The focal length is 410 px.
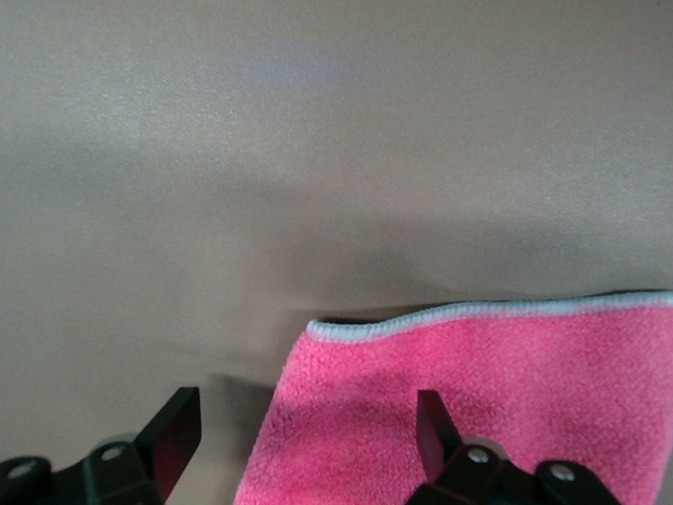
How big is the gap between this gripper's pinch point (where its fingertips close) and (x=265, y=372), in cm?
2.2

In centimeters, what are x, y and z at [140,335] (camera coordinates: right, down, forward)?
(-8.0, 3.3, 16.3)

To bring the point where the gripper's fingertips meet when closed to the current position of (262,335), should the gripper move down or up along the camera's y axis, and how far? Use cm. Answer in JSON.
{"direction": "up", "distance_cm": 2.7}

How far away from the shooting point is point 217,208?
0.509ft

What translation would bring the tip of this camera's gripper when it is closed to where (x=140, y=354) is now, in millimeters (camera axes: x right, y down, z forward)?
(-70, -19, 1)

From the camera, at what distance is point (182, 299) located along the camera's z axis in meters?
0.161

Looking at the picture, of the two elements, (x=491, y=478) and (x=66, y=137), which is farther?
(x=66, y=137)

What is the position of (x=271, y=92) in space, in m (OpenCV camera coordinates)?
(-0.025, -0.059, 0.148)

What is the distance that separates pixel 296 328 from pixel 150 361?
0.061m

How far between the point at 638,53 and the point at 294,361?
16.9 centimetres

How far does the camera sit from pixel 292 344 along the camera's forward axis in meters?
0.163

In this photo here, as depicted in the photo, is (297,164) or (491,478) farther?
(297,164)

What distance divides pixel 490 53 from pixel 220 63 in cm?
9.8

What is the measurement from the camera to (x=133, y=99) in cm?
14.9

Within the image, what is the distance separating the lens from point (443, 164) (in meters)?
0.151

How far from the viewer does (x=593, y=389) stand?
156 millimetres

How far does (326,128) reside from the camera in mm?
150

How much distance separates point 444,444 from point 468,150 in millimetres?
100

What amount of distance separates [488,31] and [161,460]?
177 mm

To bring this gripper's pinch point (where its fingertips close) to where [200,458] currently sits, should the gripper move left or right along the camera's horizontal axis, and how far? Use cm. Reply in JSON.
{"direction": "left", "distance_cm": 4.8}

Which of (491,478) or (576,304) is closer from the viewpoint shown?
(491,478)

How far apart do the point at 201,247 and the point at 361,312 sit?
0.221ft

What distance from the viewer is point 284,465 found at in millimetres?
163

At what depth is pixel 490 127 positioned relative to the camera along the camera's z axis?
0.488 ft

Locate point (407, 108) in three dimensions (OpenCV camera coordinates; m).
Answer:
(0.025, -0.053, 0.148)
